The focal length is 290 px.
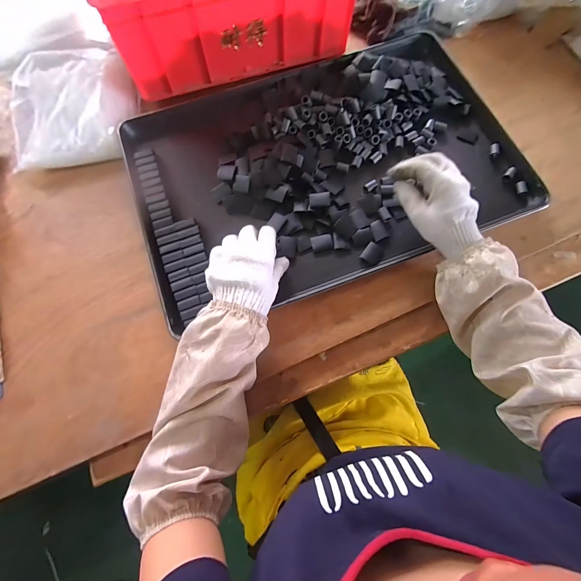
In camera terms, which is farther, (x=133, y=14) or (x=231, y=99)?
(x=231, y=99)

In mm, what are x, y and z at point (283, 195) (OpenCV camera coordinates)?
(-11, -145, 445)

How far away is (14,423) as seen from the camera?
37.5 centimetres

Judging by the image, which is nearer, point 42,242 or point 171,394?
point 171,394

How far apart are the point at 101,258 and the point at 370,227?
420 millimetres

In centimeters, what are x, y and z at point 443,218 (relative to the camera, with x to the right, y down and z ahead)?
(18.8, -8.9, 35.5)

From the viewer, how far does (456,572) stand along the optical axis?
0.603 ft

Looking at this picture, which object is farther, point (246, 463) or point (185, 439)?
point (246, 463)

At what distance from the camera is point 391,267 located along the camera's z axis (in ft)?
1.389

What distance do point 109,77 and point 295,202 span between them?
40.0 centimetres

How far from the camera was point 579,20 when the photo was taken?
573 millimetres

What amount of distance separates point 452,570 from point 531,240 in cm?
44.6

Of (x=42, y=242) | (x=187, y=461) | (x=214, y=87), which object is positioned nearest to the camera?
(x=187, y=461)

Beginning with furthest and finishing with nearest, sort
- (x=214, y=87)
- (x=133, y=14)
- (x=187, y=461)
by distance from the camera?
(x=214, y=87) > (x=133, y=14) > (x=187, y=461)

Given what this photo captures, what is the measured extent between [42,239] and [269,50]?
494mm

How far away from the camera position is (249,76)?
20.93 inches

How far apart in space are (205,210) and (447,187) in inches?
13.46

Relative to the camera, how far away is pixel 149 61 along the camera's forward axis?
1.502 feet

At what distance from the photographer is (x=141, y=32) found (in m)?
0.421

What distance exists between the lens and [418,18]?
0.546m

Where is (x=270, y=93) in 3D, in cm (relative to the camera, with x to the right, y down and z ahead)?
(-3.5, -35.0, 51.3)

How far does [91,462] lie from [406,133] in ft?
2.229

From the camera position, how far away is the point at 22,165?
1.534 feet
